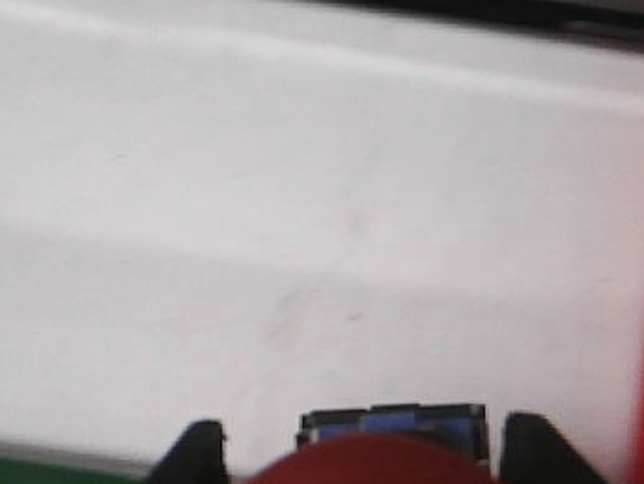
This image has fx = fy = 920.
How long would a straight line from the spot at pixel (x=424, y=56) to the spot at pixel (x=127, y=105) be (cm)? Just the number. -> 11.4
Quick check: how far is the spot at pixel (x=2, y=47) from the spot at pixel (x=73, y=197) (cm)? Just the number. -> 6.8
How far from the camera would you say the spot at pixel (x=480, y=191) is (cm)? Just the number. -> 33.5
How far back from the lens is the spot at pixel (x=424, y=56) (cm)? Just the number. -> 35.0
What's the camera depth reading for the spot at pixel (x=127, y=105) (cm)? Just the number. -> 35.1
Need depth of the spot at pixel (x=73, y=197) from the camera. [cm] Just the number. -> 34.2
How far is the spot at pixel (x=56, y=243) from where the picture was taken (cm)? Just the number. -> 33.8
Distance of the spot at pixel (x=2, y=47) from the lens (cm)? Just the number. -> 36.0
